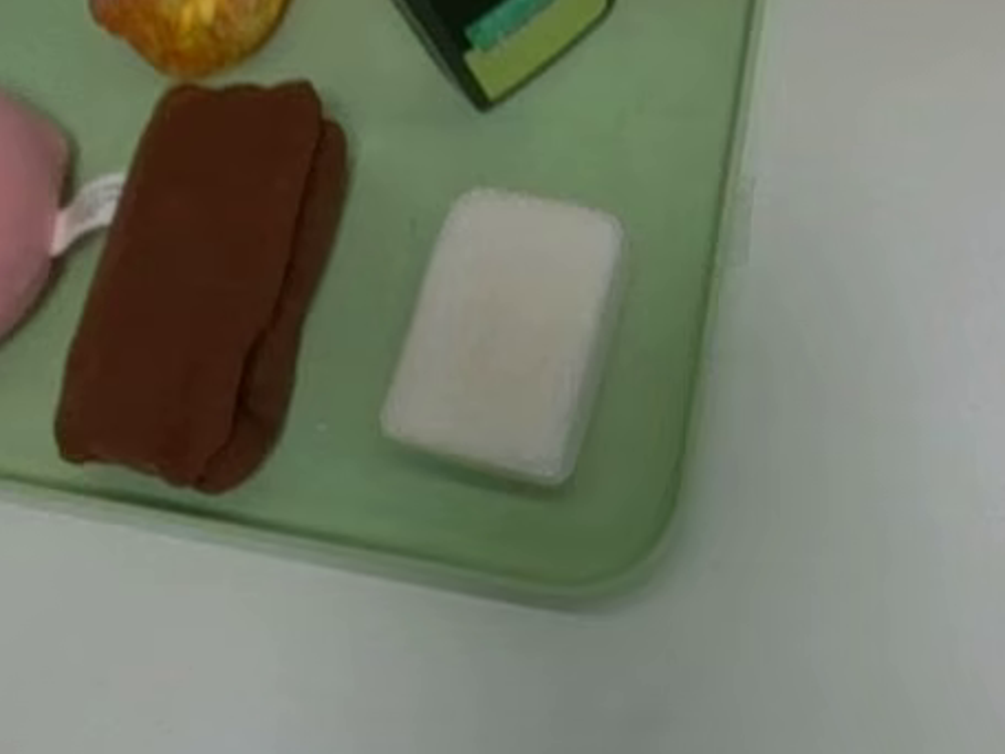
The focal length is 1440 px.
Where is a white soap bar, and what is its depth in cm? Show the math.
Location: (508, 340)
Endpoints: (471, 463), (547, 198)
Size in the image = sqrt((547 - 471)**2 + (463 - 198)**2) = 276 px
Physical size ~ 8.4 cm
Distance from the camera = focal length * physical size / size in the image = 1440 * 8.4 / 276 = 43.8 cm
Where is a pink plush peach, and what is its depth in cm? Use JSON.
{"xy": [7, 142], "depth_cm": 51.6}
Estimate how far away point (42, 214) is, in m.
0.51
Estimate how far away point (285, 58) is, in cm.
53.4
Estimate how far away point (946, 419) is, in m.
0.40
